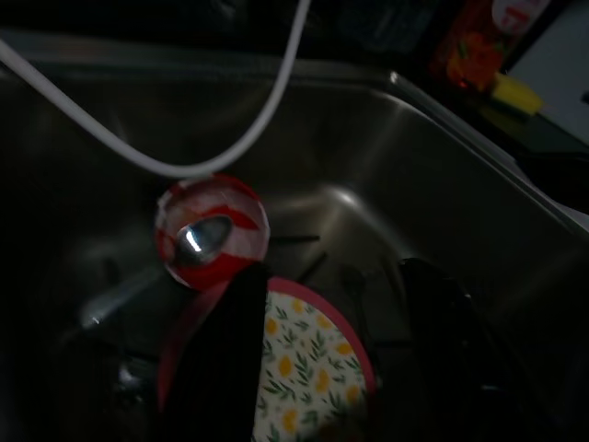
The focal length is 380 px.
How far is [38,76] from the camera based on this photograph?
0.231 meters

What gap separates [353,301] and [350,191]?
184 mm

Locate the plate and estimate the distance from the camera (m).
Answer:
[308,359], 0.344 m

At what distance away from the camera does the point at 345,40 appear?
1.574 ft

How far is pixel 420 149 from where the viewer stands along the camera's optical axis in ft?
1.655

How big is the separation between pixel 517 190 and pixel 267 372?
0.352 meters

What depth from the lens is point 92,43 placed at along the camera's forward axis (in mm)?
275

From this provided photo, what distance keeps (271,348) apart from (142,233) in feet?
0.581

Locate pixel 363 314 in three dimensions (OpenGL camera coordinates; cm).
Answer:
(7.9, -11.2, -45.3)

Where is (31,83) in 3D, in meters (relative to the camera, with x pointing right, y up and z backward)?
(-0.163, 0.085, -0.228)

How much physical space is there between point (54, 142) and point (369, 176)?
1.322ft

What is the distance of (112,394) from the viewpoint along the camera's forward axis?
11.67 inches

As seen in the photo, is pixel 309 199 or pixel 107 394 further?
pixel 309 199

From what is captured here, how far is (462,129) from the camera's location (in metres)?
0.480

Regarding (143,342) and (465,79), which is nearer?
(143,342)

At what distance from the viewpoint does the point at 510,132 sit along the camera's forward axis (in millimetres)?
491

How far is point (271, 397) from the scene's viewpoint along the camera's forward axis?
1.030 feet

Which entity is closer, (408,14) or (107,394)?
(107,394)
